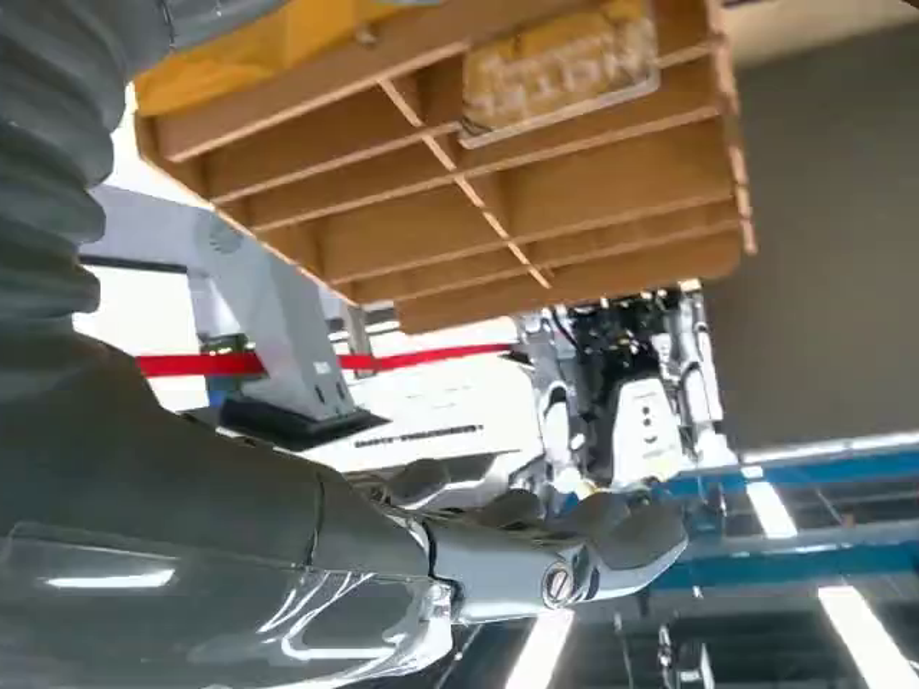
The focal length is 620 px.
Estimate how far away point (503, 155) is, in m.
0.233
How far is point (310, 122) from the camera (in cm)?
24.1
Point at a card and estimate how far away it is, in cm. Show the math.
Position in the image: (560, 68)
Edges: (461, 98), (657, 37)
Span in pixels = √((657 − 461)² + (98 − 37)²) = 205 px
Physical span ≈ 5.5 cm
Depth = focal length × physical span ÷ span in pixels = 620 × 5.5 ÷ 205 = 16.6 cm
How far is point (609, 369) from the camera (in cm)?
220.3
